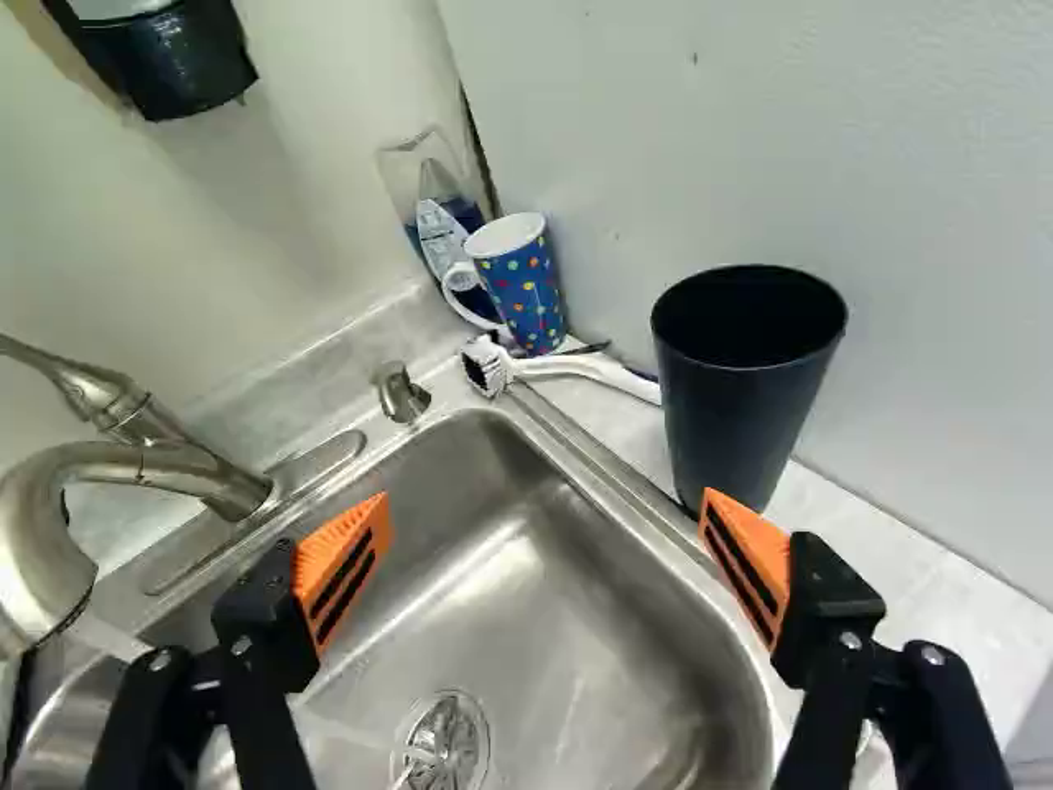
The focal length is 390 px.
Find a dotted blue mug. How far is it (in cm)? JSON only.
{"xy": [510, 250], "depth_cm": 38.0}
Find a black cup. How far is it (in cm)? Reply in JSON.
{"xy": [747, 336], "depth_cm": 24.3}
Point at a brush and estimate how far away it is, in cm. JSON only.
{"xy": [491, 369], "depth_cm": 43.2}
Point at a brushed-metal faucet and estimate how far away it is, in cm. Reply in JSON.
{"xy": [125, 410], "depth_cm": 31.6}
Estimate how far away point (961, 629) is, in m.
0.218
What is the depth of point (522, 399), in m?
0.446
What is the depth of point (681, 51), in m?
0.210
